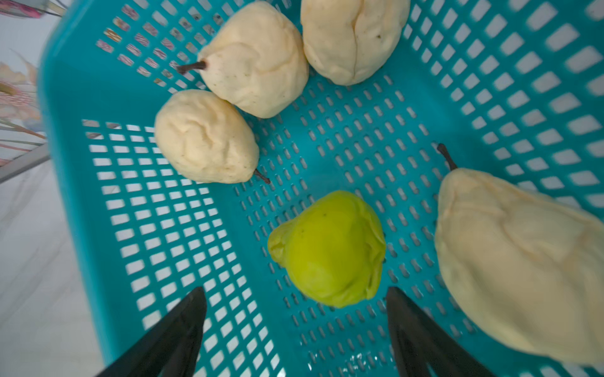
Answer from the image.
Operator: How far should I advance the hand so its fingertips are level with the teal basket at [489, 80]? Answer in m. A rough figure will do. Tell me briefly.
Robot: Approx. 0.06m.
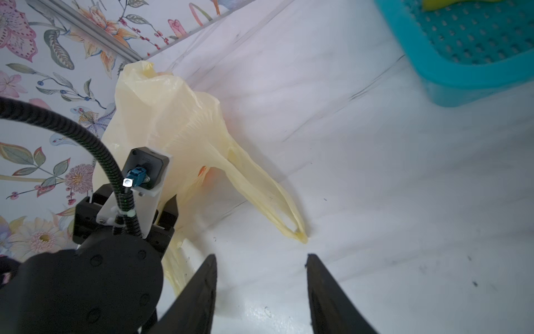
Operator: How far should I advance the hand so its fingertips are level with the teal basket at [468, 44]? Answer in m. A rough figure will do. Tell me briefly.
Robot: Approx. 0.16m.
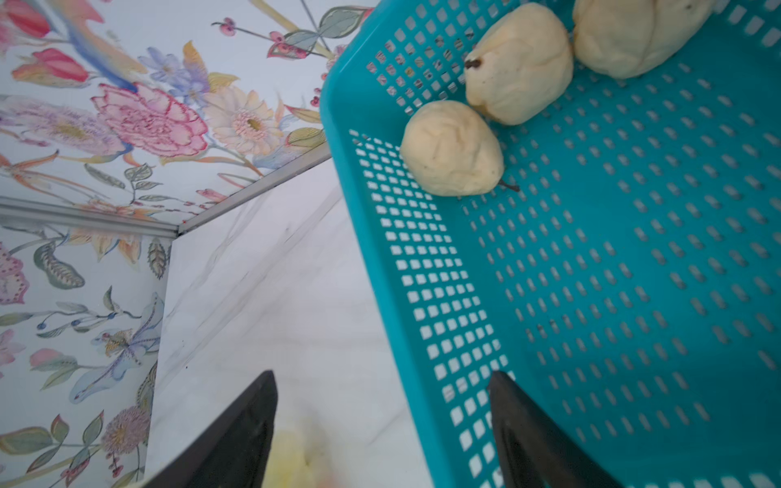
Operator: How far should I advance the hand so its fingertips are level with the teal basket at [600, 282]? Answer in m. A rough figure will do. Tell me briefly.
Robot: Approx. 0.09m.
